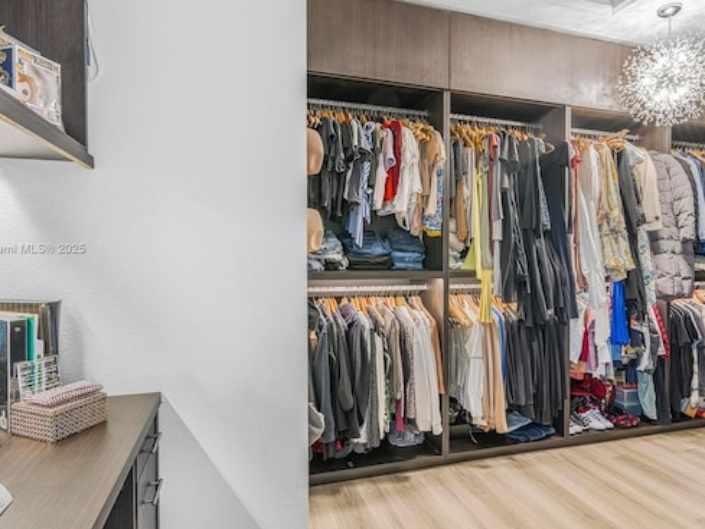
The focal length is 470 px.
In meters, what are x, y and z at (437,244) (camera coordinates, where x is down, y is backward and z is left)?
(-0.12, -2.70, -0.50)

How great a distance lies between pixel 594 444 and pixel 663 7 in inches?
103

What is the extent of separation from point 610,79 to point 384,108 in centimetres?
149

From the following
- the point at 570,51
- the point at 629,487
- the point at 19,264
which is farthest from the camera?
the point at 570,51

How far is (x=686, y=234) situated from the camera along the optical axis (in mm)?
2957

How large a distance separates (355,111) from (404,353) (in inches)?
57.0

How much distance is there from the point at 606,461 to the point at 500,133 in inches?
78.7

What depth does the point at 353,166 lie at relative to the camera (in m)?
2.48

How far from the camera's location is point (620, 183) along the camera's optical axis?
111 inches

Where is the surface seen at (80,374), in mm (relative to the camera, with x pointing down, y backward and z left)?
(300, -1313, 750)

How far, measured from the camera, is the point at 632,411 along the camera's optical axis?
319cm

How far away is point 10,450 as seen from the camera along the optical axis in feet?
3.09

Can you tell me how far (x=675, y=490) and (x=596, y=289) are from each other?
1082 millimetres

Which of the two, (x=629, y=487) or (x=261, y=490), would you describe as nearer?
(x=261, y=490)

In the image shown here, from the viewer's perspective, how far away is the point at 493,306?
2.76m

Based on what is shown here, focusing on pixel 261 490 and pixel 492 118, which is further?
pixel 492 118

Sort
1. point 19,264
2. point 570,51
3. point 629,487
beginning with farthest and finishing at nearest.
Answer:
point 570,51 > point 629,487 > point 19,264

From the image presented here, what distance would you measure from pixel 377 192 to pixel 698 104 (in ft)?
7.78

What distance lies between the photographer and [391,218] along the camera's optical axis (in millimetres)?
2952

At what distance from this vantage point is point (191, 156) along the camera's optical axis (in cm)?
138

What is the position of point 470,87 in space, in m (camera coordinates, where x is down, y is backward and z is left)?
(-1.02, -2.62, -0.68)

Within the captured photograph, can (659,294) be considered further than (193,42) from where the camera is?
Yes

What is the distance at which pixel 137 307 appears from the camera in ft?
4.44
